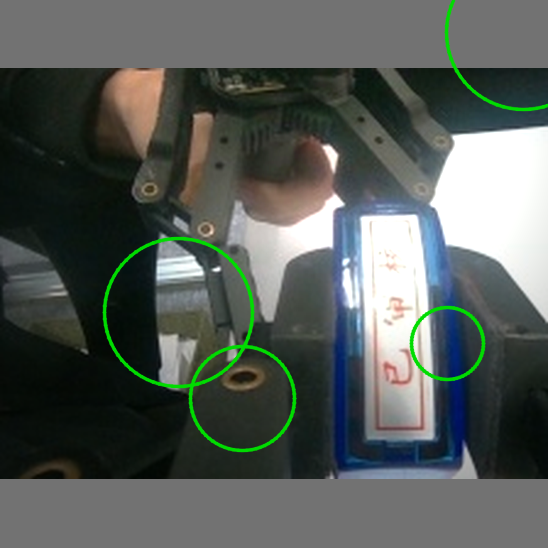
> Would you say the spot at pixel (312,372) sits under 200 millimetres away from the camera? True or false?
true
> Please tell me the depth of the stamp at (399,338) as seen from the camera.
approximately 85 millimetres
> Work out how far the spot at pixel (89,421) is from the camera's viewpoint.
approximately 370 millimetres
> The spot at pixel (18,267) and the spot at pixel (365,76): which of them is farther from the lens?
the spot at pixel (18,267)
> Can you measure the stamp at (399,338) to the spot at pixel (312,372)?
approximately 18 millimetres
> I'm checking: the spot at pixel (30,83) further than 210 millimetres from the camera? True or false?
true
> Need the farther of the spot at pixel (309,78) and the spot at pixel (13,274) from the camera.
the spot at pixel (13,274)
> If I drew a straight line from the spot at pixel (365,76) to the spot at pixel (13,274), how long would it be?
approximately 1534 millimetres
